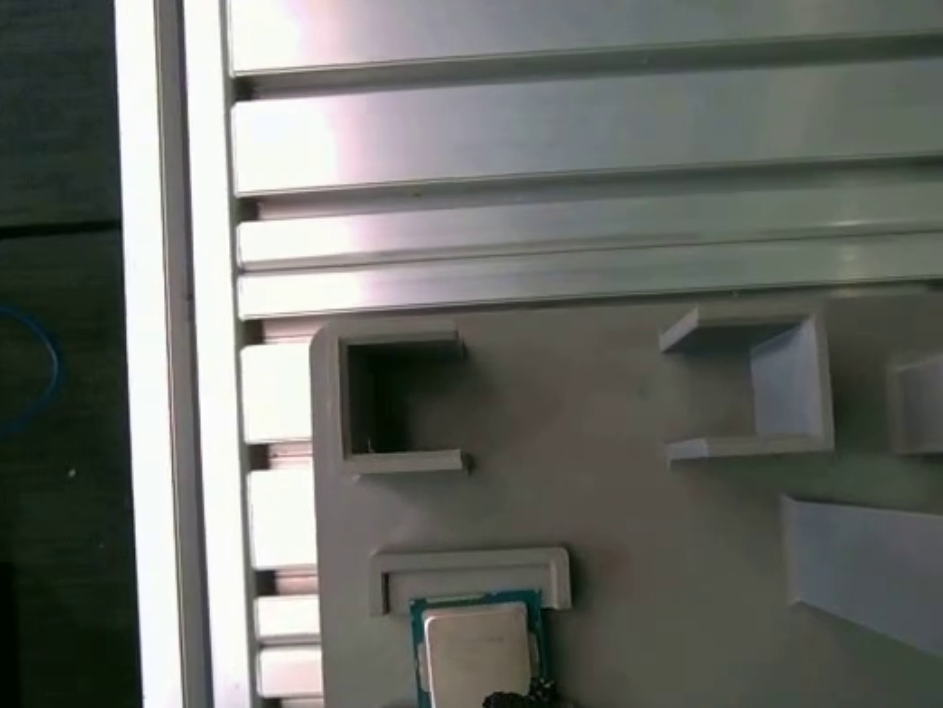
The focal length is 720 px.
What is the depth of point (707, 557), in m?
0.217
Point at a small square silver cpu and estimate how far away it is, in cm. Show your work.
Location: (476, 649)
Edges: (418, 665), (537, 659)
Size in pixels = √((537 - 418)² + (665 - 659)²) = 119 px
Actual size ≈ 3.4 cm
Distance = focal length × actual size / size in pixels = 720 × 3.4 / 119 = 20.6 cm
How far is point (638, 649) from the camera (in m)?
0.217
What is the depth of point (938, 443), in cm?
19.9
